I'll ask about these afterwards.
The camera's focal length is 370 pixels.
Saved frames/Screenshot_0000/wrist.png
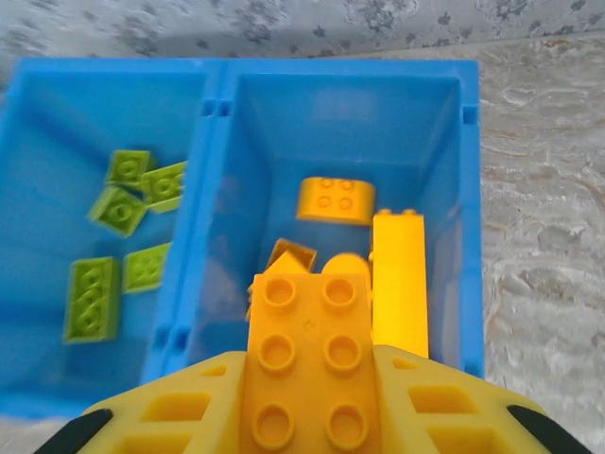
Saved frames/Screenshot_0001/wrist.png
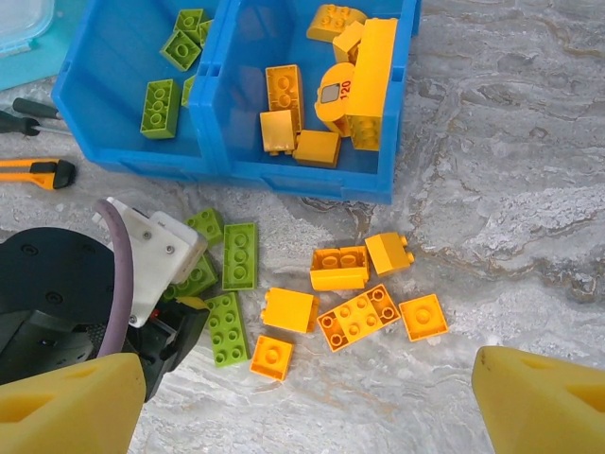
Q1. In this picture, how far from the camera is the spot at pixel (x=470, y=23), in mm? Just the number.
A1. 377

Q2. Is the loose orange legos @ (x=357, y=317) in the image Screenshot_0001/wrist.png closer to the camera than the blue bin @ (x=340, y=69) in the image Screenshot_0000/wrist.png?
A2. No.

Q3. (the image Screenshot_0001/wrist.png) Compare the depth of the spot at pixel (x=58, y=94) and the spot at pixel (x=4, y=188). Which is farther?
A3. spot at pixel (x=4, y=188)

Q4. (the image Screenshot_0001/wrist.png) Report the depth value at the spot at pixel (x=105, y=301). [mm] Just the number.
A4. 178

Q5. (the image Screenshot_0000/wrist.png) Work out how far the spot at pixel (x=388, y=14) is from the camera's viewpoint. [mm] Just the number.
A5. 333

